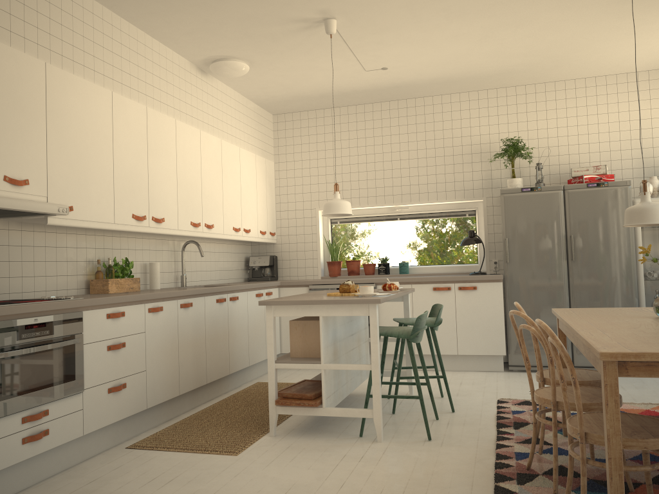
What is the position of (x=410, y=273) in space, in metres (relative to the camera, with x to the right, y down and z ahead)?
(0.91, 0.35, 6.40)

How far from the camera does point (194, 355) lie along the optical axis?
437 cm

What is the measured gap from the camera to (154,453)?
133 inches

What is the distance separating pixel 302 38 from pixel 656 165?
3.68m

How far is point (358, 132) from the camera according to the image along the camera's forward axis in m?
6.47

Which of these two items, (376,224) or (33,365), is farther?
(376,224)

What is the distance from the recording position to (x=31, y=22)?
3.28m

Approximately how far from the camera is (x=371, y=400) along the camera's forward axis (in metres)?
4.51

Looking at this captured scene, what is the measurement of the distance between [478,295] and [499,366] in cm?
71

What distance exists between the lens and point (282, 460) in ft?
10.4

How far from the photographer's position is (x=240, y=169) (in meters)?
5.84

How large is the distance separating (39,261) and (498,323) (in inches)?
156

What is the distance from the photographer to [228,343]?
492cm

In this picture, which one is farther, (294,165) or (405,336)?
(294,165)

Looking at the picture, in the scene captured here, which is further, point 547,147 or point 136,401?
point 547,147

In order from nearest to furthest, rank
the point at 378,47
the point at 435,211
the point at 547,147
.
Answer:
1. the point at 378,47
2. the point at 547,147
3. the point at 435,211

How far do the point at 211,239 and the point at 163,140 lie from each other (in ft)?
5.15

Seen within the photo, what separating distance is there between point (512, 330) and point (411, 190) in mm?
1854

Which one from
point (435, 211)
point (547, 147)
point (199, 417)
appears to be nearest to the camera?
point (199, 417)

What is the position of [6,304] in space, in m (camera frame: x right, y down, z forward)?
(-1.57, 0.30, 2.77)

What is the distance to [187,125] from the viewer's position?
4.88 meters

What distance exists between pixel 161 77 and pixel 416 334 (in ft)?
9.33

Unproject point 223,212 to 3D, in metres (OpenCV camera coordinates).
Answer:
(-1.01, -0.29, 5.44)
